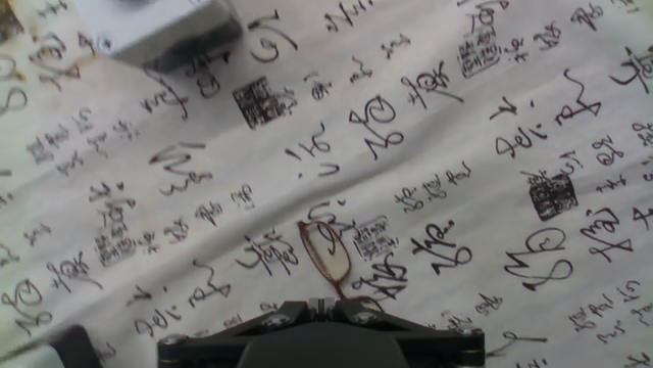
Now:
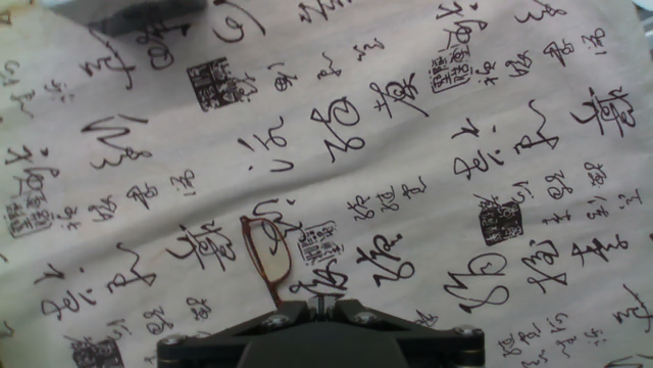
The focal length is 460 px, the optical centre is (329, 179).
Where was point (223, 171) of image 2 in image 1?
[276, 181]
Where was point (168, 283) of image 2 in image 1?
[242, 292]
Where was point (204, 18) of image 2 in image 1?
[241, 44]
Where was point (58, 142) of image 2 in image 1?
[131, 175]
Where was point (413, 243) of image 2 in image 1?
[467, 228]
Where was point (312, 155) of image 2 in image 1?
[355, 156]
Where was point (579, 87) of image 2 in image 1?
[614, 49]
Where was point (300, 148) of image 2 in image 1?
[343, 151]
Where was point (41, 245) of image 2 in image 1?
[127, 269]
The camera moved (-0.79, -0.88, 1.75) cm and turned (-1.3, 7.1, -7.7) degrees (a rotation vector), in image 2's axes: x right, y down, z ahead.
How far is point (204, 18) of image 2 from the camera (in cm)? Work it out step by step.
In image 1: (241, 44)
Lens distortion: small
Corrected for the turn = (241, 44) rotated by (1.3, -7.1, 7.7) degrees = (200, 13)
Parallax in y = 13 - 18 = -5 px, too small to triangulate
Depth by eye ≈ 31.2 cm
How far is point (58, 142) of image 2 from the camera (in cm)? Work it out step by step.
In image 1: (131, 175)
Lens distortion: small
Corrected for the turn = (131, 175) rotated by (1.3, -7.1, 7.7) degrees = (62, 132)
Parallax in y = 132 - 142 = -10 px
Pixels from centre = 132 - 179 = -47 px
Depth = (focal length * move down - pixels from centre * move ahead) / parallax = (460 * (-0.88) - (-47) * 1.75) / (-10) = (-404.8 - (-82.25)) / (-10) = -322.55 / (-10) = 32.3 cm
